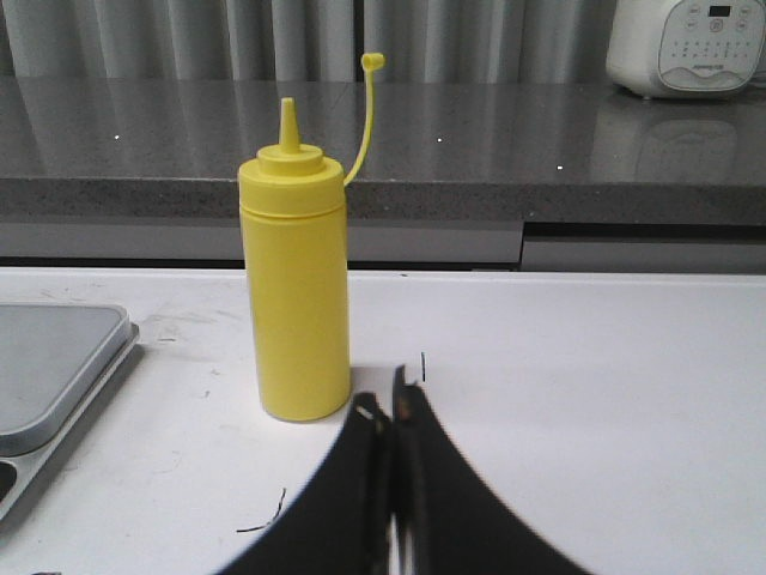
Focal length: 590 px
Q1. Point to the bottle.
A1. x=296, y=291

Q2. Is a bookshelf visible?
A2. no

